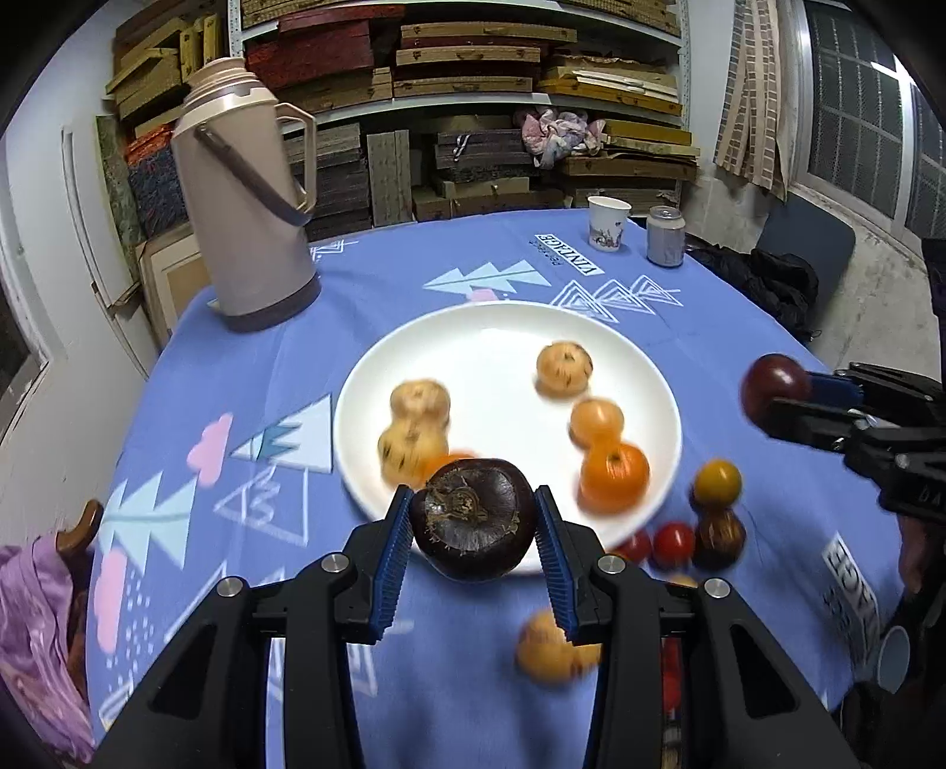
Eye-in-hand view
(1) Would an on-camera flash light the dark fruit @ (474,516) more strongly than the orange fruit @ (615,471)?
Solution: yes
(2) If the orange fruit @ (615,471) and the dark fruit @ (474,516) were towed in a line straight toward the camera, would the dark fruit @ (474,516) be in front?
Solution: yes
